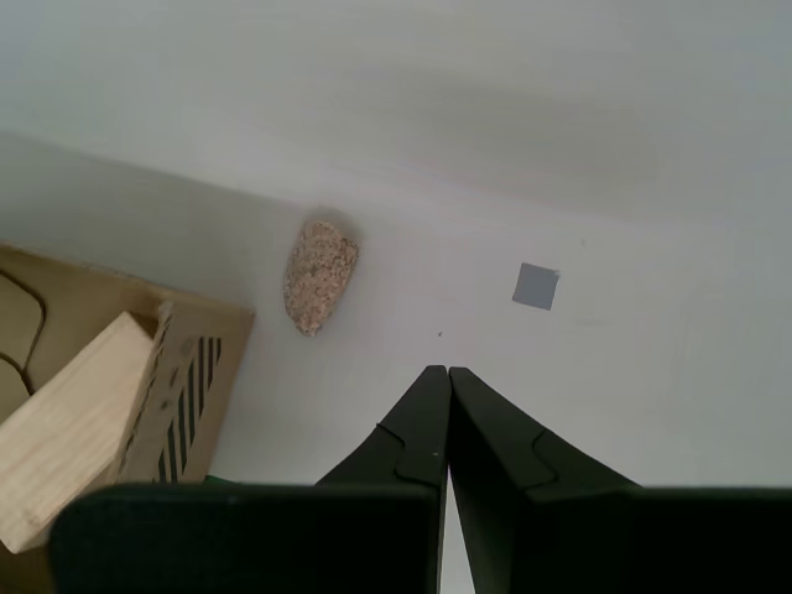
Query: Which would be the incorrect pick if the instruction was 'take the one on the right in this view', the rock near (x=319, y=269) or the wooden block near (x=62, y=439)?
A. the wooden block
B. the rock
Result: A.
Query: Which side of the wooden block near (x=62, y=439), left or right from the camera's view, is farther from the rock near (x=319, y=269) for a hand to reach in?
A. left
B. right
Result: A.
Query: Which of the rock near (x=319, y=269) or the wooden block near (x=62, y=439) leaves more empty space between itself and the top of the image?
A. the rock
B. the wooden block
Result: B.
